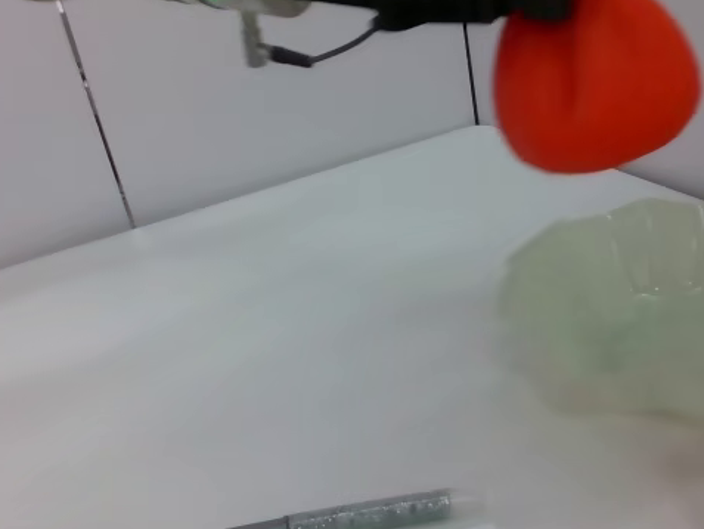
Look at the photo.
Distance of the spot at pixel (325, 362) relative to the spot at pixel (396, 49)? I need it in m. I get 0.474 m.
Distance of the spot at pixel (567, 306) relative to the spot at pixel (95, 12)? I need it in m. I get 0.533 m.
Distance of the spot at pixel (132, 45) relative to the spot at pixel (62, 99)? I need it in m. I get 0.083 m.
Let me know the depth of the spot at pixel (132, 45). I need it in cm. Approximately 86.7 cm.
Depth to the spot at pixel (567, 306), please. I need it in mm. Close to 567 mm.
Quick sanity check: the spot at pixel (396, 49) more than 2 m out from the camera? Nope
